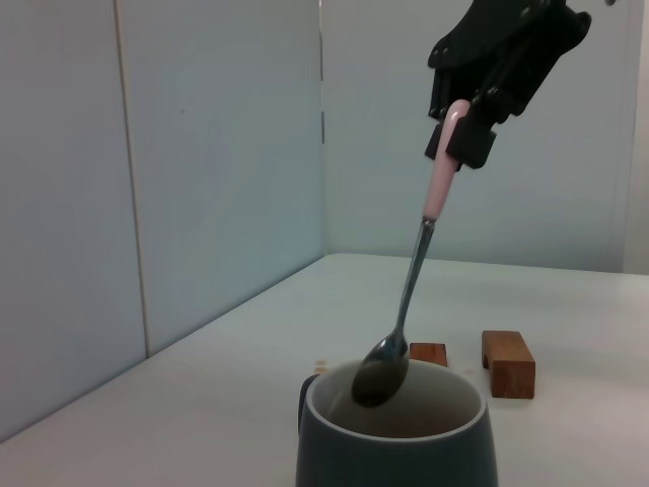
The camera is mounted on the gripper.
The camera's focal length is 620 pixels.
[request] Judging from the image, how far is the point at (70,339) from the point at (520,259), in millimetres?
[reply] The direct distance between the point at (70,339) and the point at (520,259) works out to 589mm.
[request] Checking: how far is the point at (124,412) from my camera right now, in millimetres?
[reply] The image puts the point at (124,412) at a depth of 463mm.
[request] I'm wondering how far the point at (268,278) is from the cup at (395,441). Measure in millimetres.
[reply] The direct distance between the cup at (395,441) and the point at (268,278) works out to 539mm.
